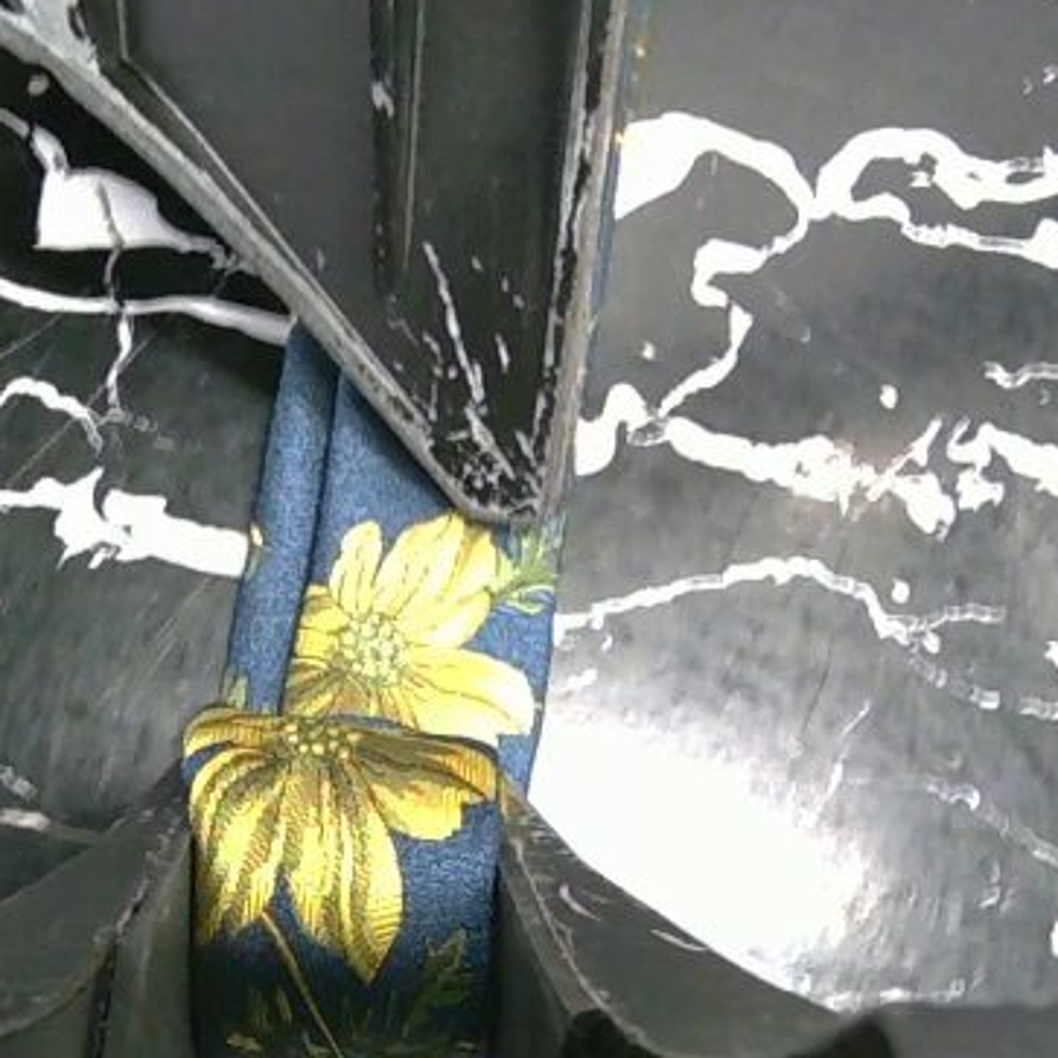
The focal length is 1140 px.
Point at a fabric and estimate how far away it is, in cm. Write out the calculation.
Position in the image: (389, 633)
Opposite edges: (224, 694), (532, 746)
Apparent size = √((532 - 224)² + (746 - 694)²) = 312 px
Actual size ≈ 4.2 cm
Depth = focal length × actual size / apparent size = 1140 × 4.2 / 312 = 15.3 cm
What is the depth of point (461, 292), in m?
0.132
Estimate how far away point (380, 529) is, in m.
0.155
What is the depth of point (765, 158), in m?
0.185
